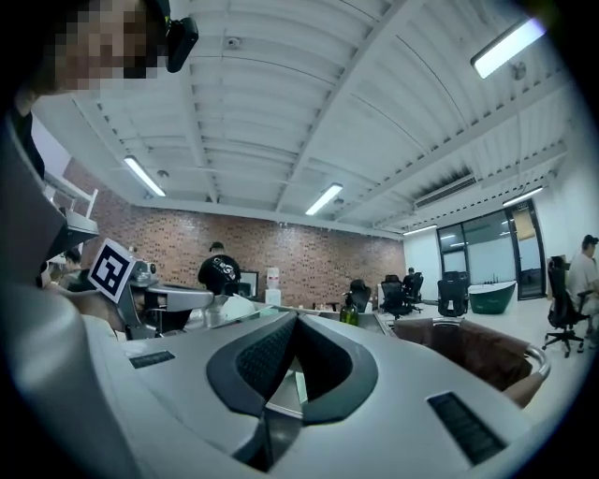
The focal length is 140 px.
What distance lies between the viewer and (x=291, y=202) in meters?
4.13

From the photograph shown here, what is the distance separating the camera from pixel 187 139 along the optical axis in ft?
5.27

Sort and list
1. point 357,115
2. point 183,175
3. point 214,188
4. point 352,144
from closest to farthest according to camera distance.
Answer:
1. point 357,115
2. point 352,144
3. point 183,175
4. point 214,188

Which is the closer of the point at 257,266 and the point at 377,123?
the point at 377,123

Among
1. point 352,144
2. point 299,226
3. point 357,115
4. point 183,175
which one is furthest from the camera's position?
point 299,226

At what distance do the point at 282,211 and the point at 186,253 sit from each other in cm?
303.6

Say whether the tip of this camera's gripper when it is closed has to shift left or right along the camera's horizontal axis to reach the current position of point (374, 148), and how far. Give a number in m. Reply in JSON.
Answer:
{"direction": "right", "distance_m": 1.433}

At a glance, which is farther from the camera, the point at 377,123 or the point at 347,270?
the point at 347,270

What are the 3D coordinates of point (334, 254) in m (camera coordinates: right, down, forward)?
(1.408, 0.466, 4.726)

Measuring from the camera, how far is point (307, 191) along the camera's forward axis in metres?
3.50

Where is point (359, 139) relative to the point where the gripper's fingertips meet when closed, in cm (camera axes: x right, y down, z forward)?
(109.8, -172.1, 180.6)

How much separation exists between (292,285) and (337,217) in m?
2.72

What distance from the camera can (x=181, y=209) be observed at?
3.48 metres

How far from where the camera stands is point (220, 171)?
2402 mm

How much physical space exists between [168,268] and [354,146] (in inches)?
200.93

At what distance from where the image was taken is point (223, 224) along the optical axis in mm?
3792

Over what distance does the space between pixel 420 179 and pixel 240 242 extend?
4.91 meters

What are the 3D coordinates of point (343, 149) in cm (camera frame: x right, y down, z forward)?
(88.3, -161.2, 214.8)

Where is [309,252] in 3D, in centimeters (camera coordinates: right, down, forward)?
(50.1, 34.1, 443.2)

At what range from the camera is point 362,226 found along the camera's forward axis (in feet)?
17.35

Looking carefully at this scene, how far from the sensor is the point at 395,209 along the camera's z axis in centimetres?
397.2

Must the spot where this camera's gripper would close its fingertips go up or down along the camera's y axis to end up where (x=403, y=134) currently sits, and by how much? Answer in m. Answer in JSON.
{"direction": "up", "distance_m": 1.775}

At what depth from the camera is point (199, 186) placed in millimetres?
3228

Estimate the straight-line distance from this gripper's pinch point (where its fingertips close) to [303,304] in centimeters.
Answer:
433.2

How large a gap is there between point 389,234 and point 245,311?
6658mm

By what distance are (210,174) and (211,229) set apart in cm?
154.9

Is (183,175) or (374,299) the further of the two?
(374,299)
